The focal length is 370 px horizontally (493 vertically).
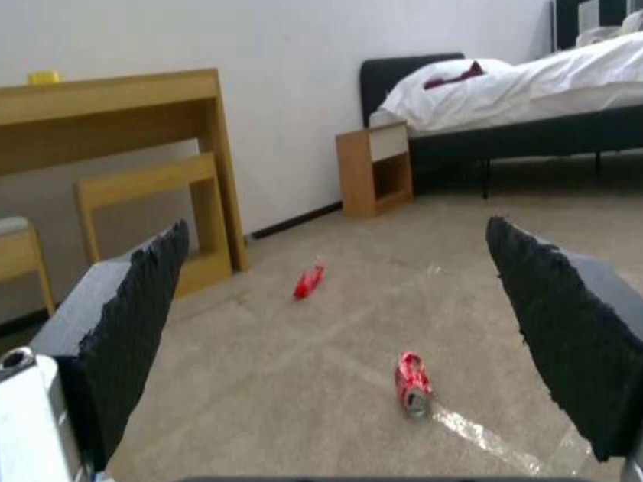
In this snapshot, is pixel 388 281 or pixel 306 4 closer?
pixel 388 281

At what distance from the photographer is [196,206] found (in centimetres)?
206.8

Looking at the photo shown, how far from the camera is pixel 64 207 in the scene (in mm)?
1821

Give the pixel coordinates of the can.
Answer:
(411, 383)

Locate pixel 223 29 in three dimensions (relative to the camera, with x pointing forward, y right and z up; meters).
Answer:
(2.318, -0.618, 1.008)

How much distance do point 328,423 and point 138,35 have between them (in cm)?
198.7

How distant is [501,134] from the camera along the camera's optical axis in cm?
218.6

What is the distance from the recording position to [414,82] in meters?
2.741

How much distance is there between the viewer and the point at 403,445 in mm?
723

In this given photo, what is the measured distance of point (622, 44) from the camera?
172.3 cm

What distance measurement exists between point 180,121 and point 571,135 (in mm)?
2042

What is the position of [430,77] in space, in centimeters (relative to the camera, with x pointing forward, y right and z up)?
(268.0, 78.8, 88.5)

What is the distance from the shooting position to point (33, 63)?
1777 mm

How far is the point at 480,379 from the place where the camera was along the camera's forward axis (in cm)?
85.0

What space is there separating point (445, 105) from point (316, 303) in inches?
61.86

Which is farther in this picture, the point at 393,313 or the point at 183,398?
the point at 393,313

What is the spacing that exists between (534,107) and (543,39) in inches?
132.66
